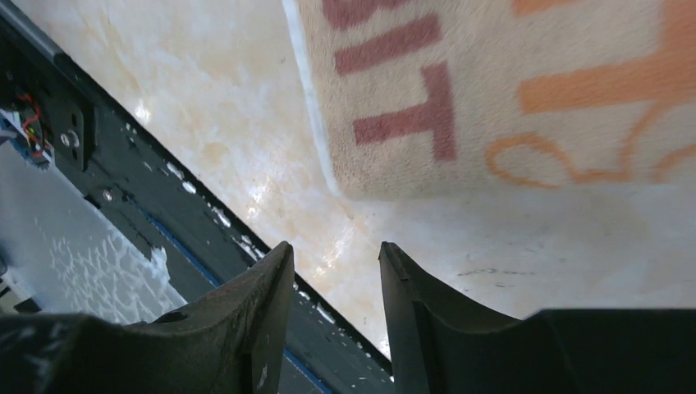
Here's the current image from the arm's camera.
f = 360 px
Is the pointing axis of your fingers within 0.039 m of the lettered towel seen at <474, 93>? no
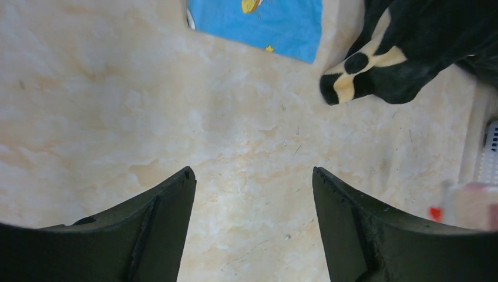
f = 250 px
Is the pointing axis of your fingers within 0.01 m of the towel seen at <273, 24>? no
